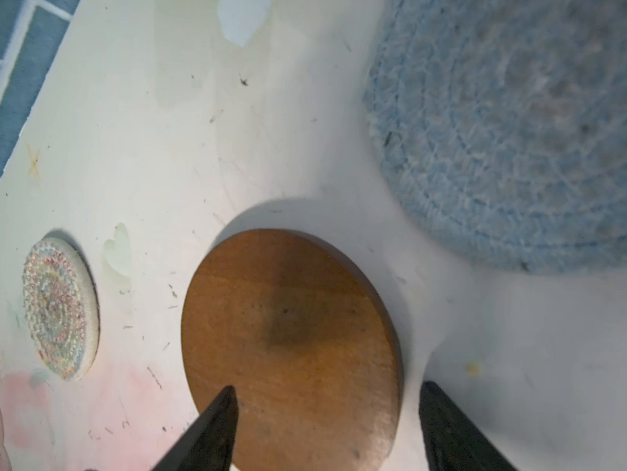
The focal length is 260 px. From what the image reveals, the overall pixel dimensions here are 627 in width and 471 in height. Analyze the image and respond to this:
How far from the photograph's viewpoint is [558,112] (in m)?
0.073

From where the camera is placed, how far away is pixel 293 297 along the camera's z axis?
105 mm

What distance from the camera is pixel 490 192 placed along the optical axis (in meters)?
0.081

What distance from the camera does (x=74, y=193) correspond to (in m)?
0.209

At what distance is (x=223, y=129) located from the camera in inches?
5.32

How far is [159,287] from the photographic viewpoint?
163 mm

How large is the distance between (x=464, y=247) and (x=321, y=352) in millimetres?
62

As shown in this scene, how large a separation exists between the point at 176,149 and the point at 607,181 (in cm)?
17.9

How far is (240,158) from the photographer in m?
0.130

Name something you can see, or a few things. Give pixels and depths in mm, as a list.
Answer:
- brown coaster (288, 317): 106 mm

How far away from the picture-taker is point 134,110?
16.9 centimetres

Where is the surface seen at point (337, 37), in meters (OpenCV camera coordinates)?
(0.010, -0.072, 0.105)

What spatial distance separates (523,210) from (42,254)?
0.325 metres

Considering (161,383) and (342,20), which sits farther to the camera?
(161,383)

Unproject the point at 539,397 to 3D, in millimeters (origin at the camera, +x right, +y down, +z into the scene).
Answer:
(70, 47, 78)

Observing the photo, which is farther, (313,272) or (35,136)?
(35,136)

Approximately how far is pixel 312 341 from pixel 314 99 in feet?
0.298

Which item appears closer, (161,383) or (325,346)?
(325,346)
